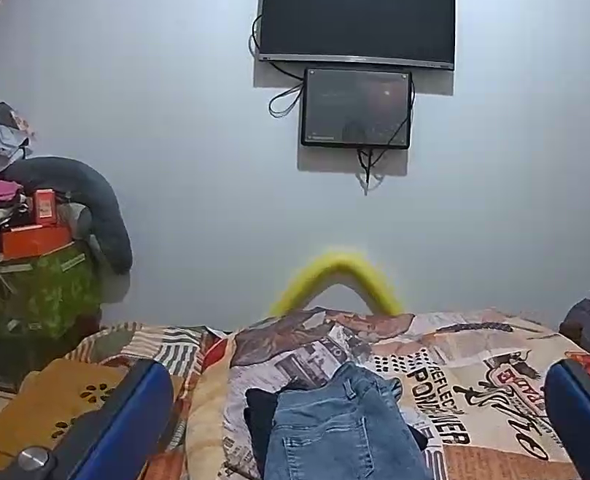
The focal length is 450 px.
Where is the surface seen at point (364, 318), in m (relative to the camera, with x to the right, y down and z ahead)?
(0.157, 0.180, 1.009)

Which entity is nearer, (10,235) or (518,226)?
(10,235)

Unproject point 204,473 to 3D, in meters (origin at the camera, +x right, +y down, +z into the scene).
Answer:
(-0.145, 0.345, 0.595)

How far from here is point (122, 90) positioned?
1662mm

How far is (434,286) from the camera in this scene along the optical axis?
1.771 metres

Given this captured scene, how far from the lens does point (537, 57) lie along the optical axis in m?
1.547

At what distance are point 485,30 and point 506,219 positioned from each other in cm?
79.1

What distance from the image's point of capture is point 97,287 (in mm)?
1771

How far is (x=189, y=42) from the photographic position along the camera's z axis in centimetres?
161.6

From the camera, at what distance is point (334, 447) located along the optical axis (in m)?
0.544

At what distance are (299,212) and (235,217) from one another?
25.0cm

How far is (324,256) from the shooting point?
1.764 meters

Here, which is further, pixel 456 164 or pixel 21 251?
pixel 456 164

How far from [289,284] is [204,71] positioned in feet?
2.980

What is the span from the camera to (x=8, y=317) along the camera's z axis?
1381 mm

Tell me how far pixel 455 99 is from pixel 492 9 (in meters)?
0.435
